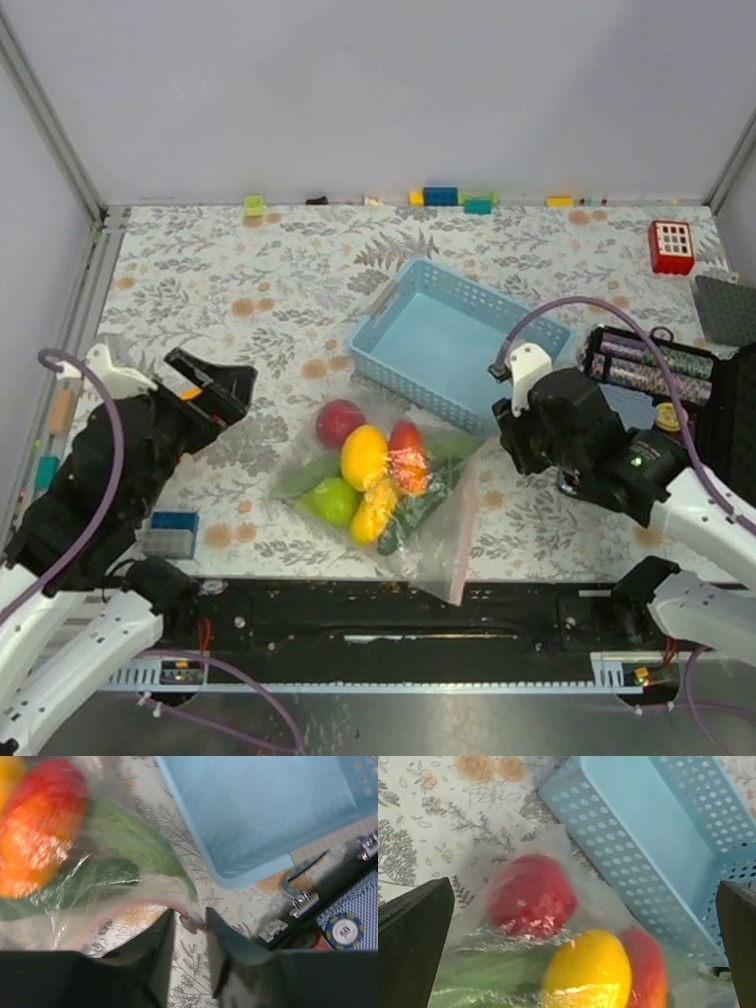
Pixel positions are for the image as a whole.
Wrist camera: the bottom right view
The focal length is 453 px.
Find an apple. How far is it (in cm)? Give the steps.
Position in the image: (530, 894)
Endpoints: (502, 870), (560, 928)
Size in pixels = √((560 - 502)² + (928 - 870)²) = 82 px
Physical size ≈ 6.9 cm
Depth = focal length · physical size / size in pixels = 453 · 6.9 / 82 = 38.1 cm
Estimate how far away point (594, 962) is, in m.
0.338
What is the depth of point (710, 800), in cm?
61.1
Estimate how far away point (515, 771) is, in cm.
45.9
